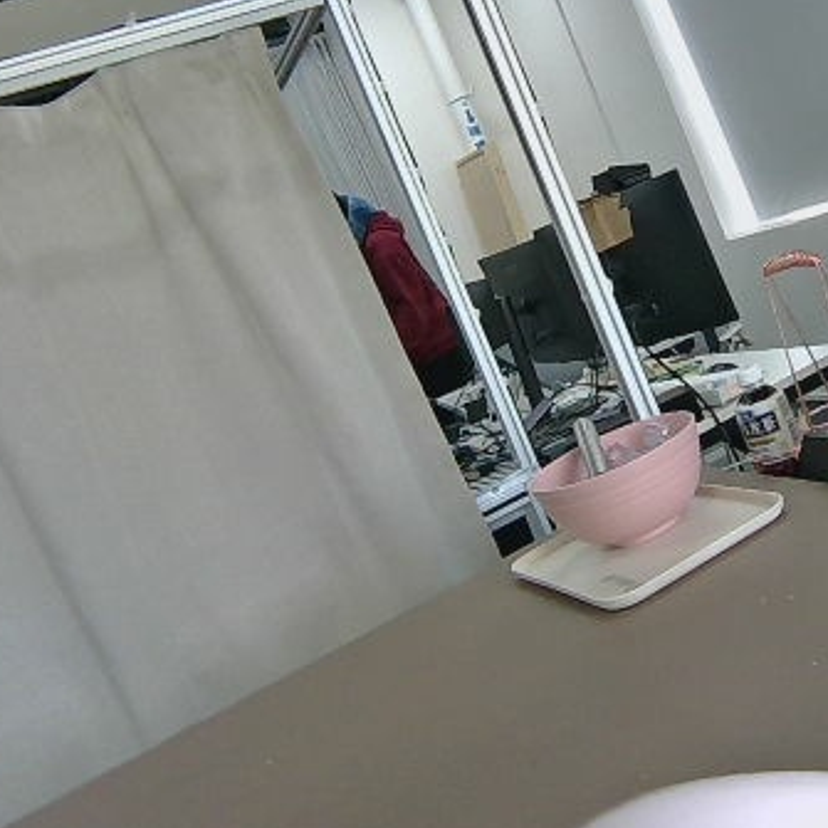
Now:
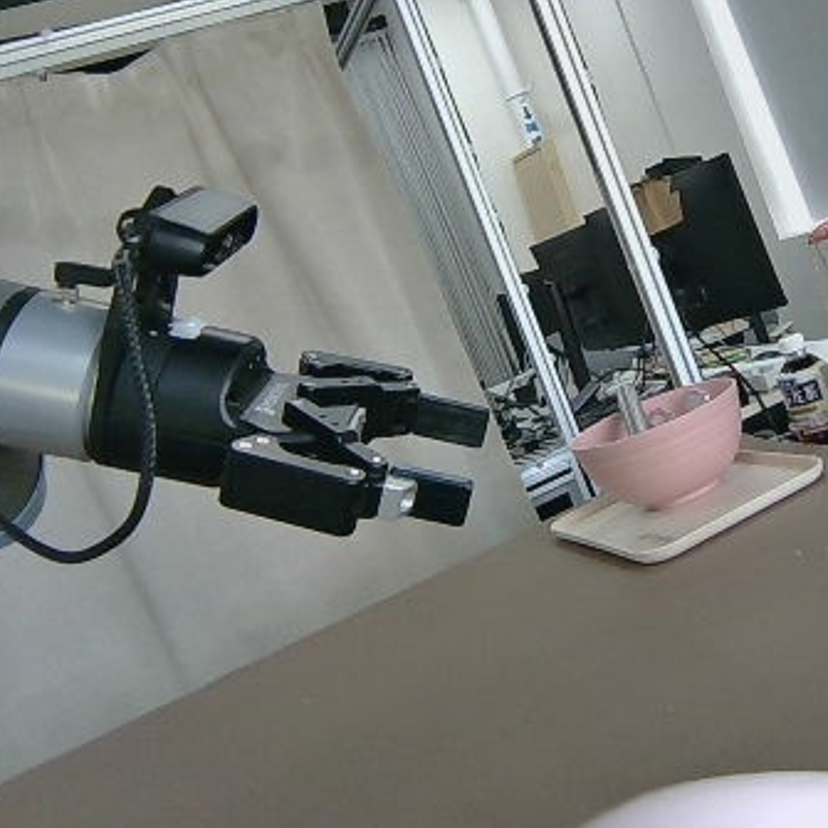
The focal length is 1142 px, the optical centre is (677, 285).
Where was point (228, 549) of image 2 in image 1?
[177, 588]
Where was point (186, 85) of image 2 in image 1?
[123, 116]
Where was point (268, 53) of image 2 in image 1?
[206, 80]
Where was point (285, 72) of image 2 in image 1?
[225, 100]
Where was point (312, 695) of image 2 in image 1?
[276, 755]
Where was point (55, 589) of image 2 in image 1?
[0, 635]
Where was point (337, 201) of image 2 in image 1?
[282, 229]
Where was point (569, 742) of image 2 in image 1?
[544, 813]
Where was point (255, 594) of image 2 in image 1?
[209, 633]
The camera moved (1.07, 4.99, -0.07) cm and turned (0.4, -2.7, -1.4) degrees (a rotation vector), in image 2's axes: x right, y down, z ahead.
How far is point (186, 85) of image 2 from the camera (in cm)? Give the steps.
Same point in image 1: (123, 116)
Lens distortion: small
Corrected for the turn = (123, 116) rotated by (-0.4, 2.7, 1.4) degrees = (193, 115)
Disparity in y = 115 - 85 = 30 px
Pixels from centre = 115 - 285 = -170 px
Depth = (focal length × move down - pixels from centre × move ahead) / disparity = (1142 × 4.99 - (-170) × (-0.07)) / 30 = (5698.58 - 11.9) / 30 = 5686.68 / 30 = 189.6 cm
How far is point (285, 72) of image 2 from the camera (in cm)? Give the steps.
Same point in image 1: (225, 100)
Lens distortion: small
Corrected for the turn = (225, 100) rotated by (-0.4, 2.7, 1.4) degrees = (291, 101)
Disparity in y = 101 - 72 = 29 px
Pixels from centre = 101 - 285 = -184 px
Depth = (focal length × move down - pixels from centre × move ahead) / disparity = (1142 × 4.99 - (-184) × (-0.07)) / 29 = (5698.58 - 12.88) / 29 = 5685.7 / 29 = 196.1 cm
